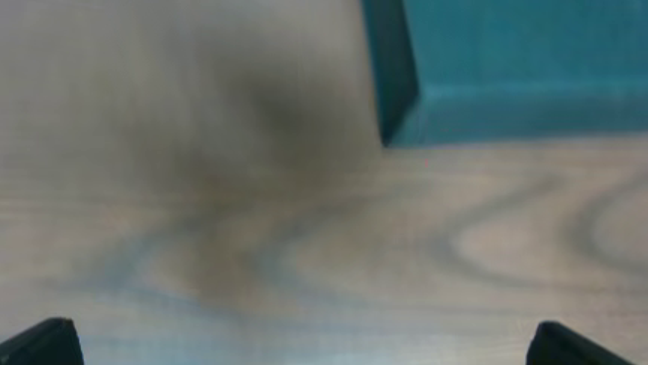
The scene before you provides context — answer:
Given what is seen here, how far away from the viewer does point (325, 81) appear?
33.2cm

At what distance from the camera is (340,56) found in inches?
13.33

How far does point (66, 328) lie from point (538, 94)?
249 millimetres

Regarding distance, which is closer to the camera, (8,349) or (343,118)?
(8,349)

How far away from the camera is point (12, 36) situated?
312mm

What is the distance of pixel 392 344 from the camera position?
290mm

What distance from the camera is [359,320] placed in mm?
291

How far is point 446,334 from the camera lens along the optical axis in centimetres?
29.6

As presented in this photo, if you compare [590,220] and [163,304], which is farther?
[590,220]

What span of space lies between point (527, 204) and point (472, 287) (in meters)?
0.069

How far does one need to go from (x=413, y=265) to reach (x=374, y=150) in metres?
0.078

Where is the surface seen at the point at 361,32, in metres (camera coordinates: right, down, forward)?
(0.026, -0.107, 0.346)

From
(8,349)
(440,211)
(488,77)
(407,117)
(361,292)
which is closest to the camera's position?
(8,349)

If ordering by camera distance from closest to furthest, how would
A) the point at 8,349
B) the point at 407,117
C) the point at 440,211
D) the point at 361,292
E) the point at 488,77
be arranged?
the point at 8,349, the point at 488,77, the point at 407,117, the point at 361,292, the point at 440,211

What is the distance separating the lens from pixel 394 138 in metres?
0.307

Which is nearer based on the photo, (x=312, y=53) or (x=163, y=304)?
(x=163, y=304)

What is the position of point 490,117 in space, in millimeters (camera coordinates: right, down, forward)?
(97, -38, 289)

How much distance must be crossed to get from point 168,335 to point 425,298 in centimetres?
15.4

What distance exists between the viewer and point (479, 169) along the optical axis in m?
0.328

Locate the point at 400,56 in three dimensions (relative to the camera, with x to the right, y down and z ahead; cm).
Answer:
(4.2, -7.1, 27.4)

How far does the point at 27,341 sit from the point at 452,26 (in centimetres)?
24.0

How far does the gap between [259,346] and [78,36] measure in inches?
9.26

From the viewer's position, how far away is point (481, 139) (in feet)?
1.082
